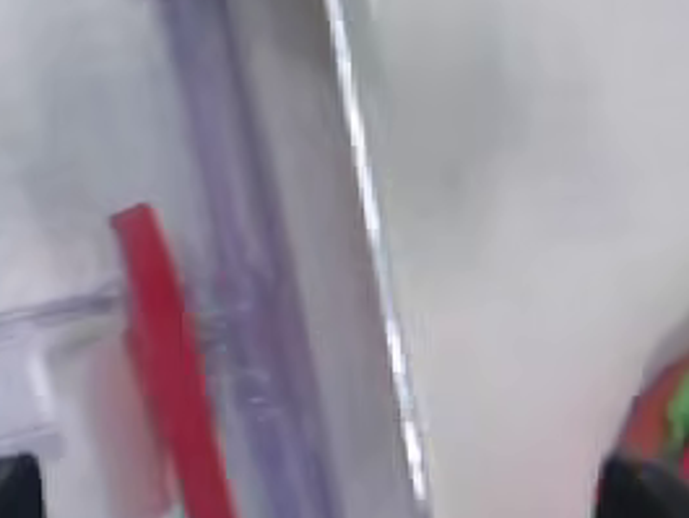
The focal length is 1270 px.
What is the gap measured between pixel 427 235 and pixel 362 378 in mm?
37

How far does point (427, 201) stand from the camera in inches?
11.69

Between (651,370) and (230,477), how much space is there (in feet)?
0.353

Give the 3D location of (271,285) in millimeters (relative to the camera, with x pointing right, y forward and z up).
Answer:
(-17, 293, -6)

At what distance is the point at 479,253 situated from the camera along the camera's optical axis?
30.3 centimetres

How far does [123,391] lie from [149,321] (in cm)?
7.6

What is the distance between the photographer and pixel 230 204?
0.937 feet

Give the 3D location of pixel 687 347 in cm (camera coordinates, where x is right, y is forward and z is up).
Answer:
(8.6, 32.2, -2.2)

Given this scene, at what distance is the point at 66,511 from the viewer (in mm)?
294

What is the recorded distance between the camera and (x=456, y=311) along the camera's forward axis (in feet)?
1.000

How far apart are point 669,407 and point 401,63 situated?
10.4 centimetres

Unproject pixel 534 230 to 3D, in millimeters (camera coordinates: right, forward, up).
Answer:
(45, 305, 7)

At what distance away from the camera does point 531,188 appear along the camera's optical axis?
0.302 m

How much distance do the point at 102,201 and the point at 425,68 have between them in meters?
0.079

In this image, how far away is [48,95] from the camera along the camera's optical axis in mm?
271

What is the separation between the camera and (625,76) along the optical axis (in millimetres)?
301

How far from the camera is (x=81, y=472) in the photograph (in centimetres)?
29.2

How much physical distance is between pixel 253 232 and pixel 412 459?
69mm
